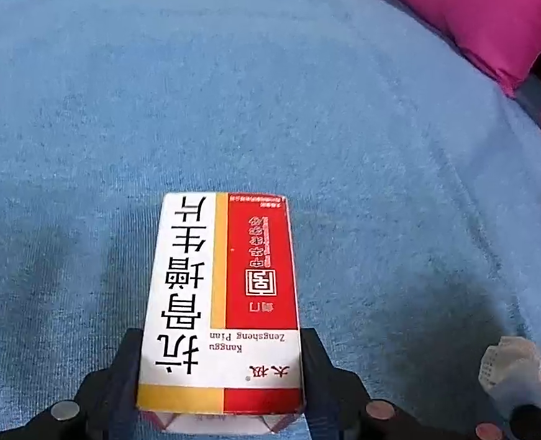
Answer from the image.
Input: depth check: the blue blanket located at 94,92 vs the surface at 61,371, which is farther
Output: The blue blanket located at 94,92
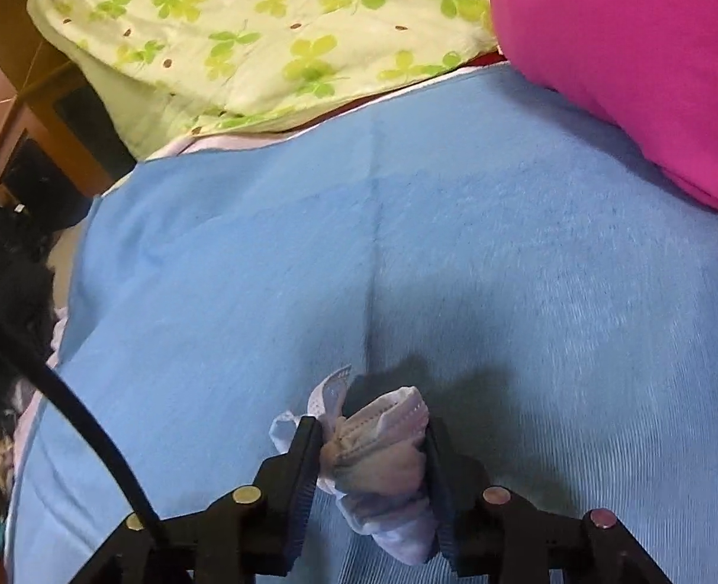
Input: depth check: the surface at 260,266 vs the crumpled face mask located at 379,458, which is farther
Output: The surface at 260,266
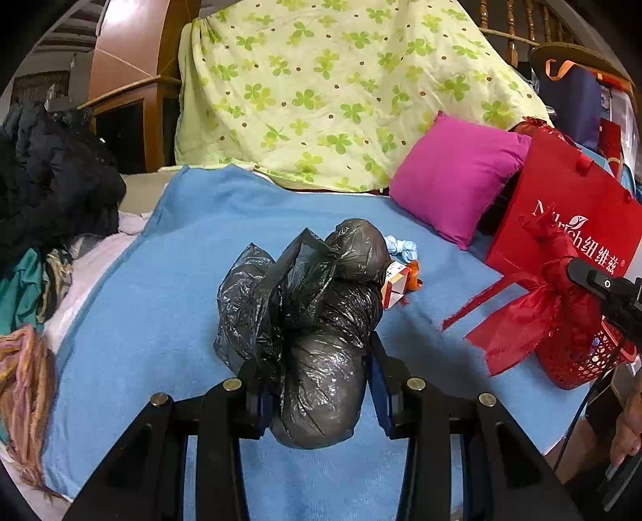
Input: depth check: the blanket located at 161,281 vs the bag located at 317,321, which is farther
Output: The blanket
